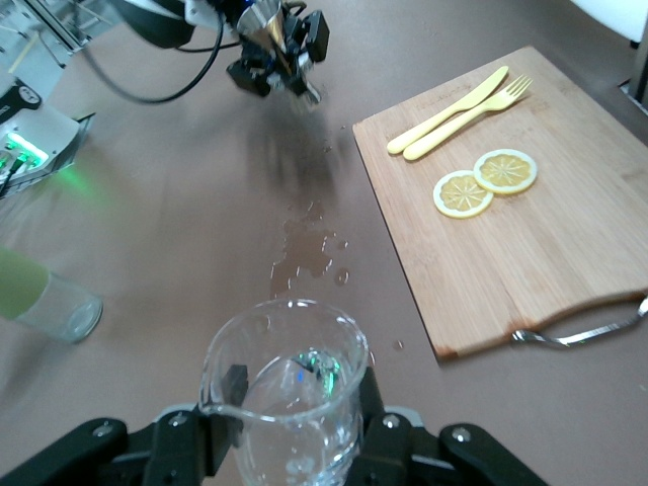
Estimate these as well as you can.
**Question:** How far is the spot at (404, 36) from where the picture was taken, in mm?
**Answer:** 620 millimetres

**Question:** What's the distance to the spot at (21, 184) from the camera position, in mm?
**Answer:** 891 millimetres

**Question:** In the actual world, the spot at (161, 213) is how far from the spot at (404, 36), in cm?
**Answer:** 47.5 centimetres

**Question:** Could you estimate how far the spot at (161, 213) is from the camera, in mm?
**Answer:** 610 millimetres

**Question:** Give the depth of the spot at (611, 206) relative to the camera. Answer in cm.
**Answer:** 33.0 centimetres

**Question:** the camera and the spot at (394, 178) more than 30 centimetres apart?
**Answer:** yes

